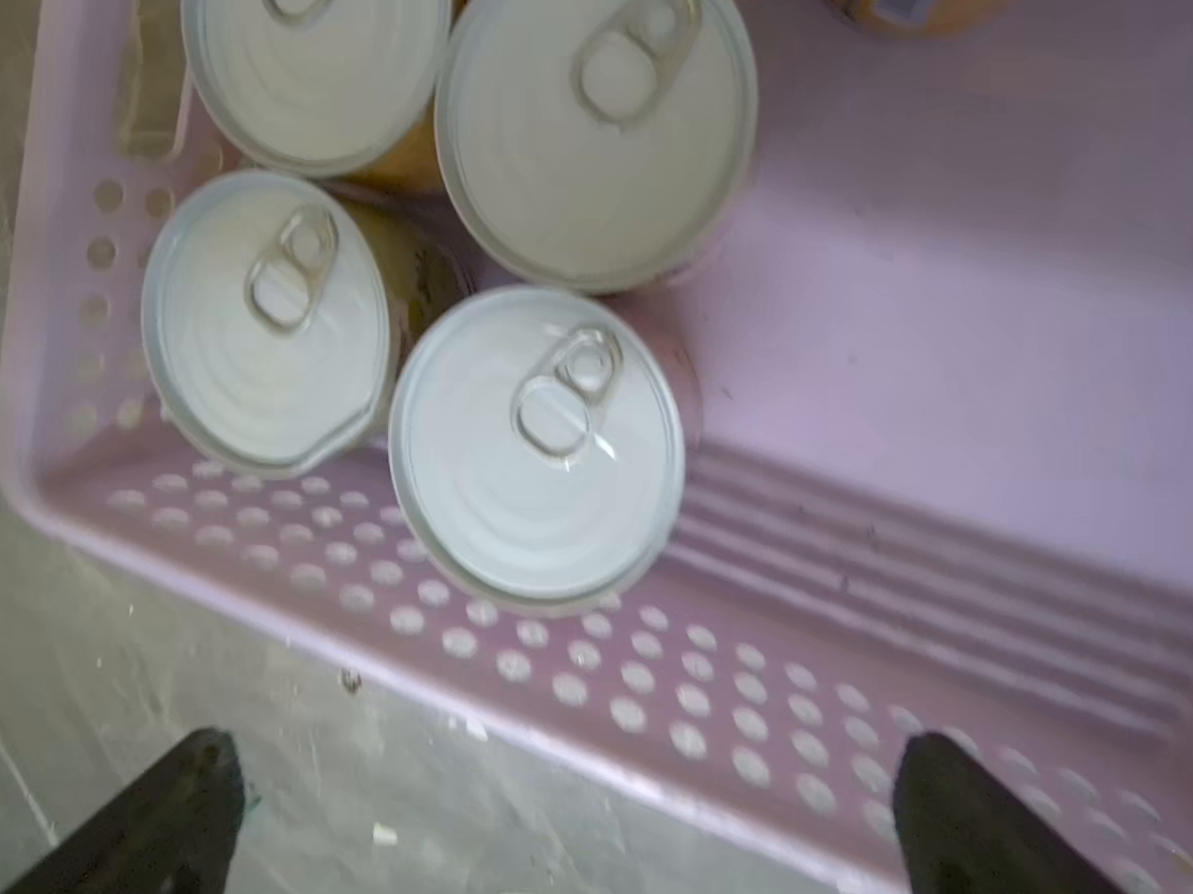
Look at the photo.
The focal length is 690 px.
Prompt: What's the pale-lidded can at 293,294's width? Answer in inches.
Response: 3.0 inches

